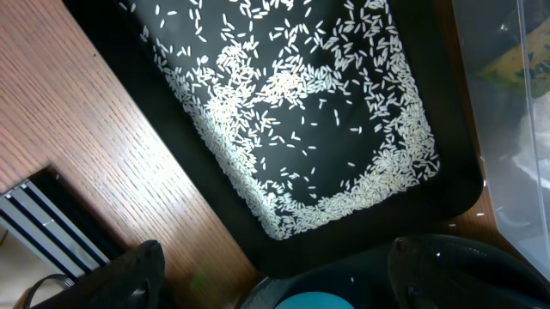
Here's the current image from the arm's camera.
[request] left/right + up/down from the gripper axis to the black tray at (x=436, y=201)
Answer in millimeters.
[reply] right: 130 and down: 61
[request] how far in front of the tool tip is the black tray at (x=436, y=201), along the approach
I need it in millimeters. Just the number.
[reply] 116
